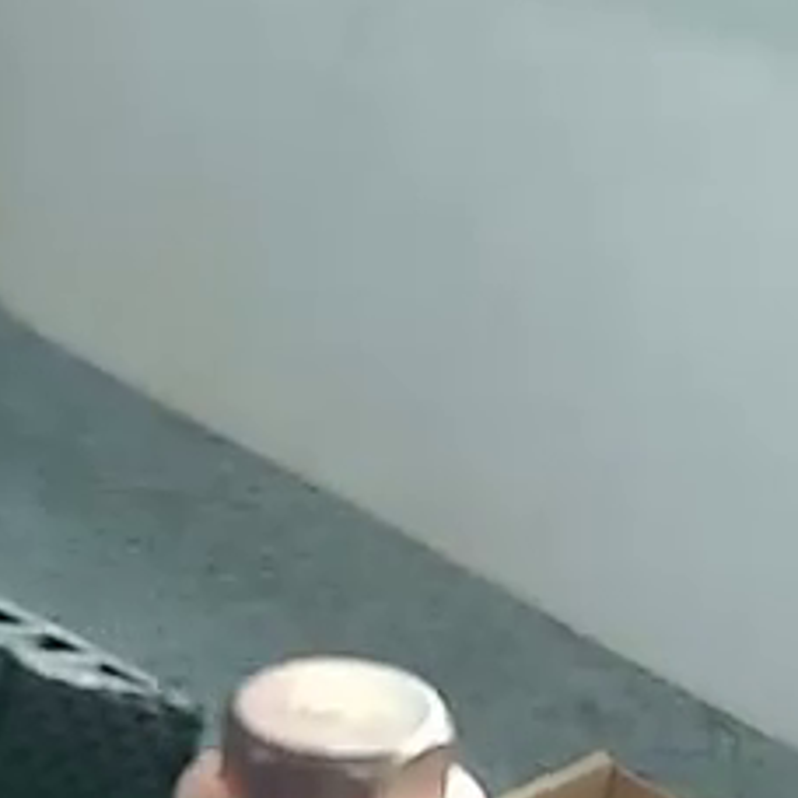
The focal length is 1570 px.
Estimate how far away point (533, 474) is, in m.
0.569
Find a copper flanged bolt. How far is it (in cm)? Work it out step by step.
Pixel: (330, 789)
Endpoints: (183, 778), (470, 778)
Size in pixels = 470 − 183 = 287 px
Real size ≈ 2.0 cm
Distance = focal length × real size ÷ size in pixels = 1570 × 2.0 ÷ 287 = 10.9 cm
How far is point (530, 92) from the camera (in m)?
0.533
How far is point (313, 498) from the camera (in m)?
0.639
